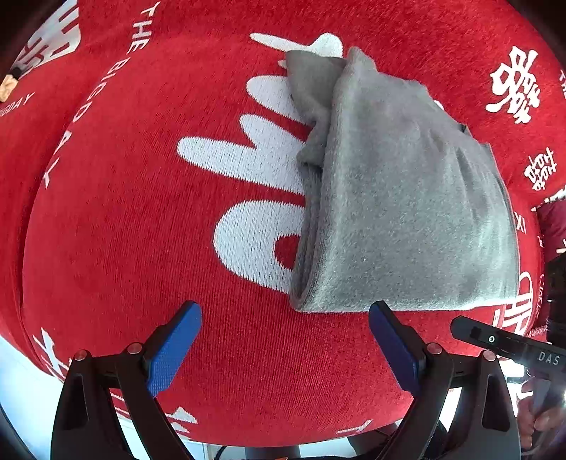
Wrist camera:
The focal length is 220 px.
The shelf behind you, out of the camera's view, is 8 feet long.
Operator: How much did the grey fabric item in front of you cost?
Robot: Can't tell from the photo.
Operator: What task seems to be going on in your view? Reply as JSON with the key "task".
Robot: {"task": "folding a piece of fabric on a table"}
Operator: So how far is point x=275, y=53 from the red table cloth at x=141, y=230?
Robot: 23.0 centimeters
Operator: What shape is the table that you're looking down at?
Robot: Round.
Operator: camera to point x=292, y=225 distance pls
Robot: 15.4 centimeters
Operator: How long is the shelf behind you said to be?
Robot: The shelf is said to be 8 feet long.
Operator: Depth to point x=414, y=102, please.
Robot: 21.1 centimeters
